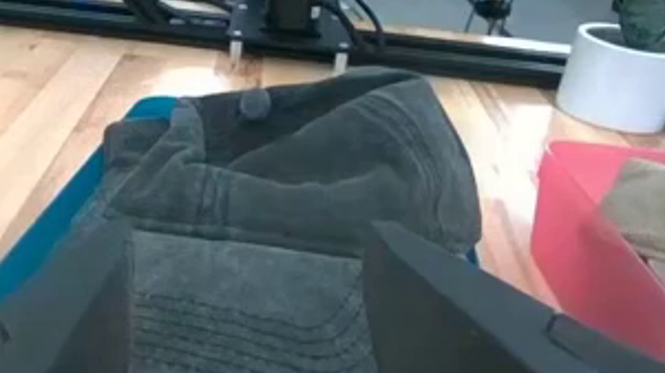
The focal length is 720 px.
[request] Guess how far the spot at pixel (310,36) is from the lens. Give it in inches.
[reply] 29 in
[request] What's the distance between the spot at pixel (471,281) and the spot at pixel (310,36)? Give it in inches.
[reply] 26 in
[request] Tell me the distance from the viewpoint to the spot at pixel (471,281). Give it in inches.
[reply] 3 in
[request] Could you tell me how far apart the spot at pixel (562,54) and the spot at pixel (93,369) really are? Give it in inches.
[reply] 32 in
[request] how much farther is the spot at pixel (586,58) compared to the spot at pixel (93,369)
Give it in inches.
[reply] 24 in
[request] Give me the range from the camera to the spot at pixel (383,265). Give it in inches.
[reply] 4 in
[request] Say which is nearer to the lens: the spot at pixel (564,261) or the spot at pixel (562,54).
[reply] The spot at pixel (564,261)
